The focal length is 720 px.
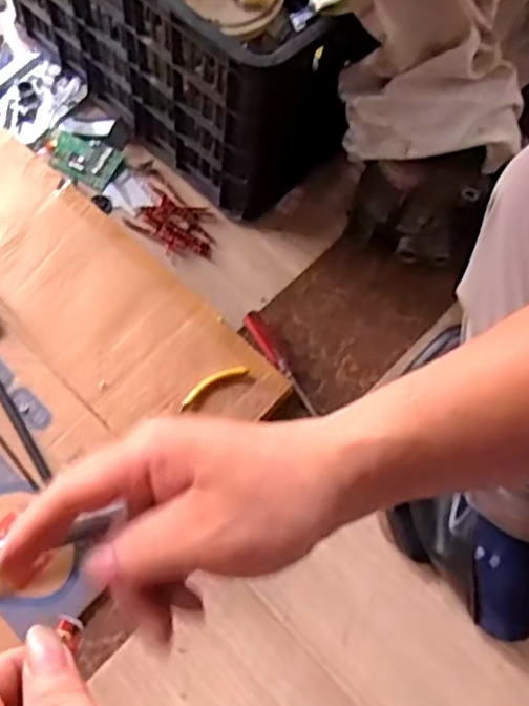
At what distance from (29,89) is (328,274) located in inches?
18.58

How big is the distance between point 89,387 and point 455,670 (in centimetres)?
45.1

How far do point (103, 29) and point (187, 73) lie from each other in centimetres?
15.5

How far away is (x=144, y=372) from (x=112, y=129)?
13.46 inches

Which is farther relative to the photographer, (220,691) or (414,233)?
(414,233)

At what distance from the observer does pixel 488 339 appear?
1.117 feet

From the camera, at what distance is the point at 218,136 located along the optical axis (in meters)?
0.773

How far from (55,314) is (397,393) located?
56.6 cm

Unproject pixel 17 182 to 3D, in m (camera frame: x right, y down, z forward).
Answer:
(-0.307, -0.212, 0.847)

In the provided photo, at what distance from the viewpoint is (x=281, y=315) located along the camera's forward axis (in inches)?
33.35

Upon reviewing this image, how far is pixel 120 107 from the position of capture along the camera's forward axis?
2.985ft

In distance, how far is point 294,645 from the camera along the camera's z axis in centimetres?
72.4

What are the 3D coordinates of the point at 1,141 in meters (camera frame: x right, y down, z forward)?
(-0.333, -0.268, 0.858)

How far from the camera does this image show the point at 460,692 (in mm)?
729

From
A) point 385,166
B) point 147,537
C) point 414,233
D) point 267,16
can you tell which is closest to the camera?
point 147,537

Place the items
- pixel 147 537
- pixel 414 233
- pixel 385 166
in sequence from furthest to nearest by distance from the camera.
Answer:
pixel 414 233
pixel 385 166
pixel 147 537

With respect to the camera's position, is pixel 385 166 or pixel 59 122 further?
pixel 59 122

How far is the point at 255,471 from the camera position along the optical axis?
288 mm

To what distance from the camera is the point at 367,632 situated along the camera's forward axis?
0.737m

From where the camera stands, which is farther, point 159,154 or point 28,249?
point 159,154

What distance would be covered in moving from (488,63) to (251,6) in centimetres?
25.4

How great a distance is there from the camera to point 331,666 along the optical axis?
723mm

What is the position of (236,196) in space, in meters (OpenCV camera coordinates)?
(-0.033, -0.186, 0.841)
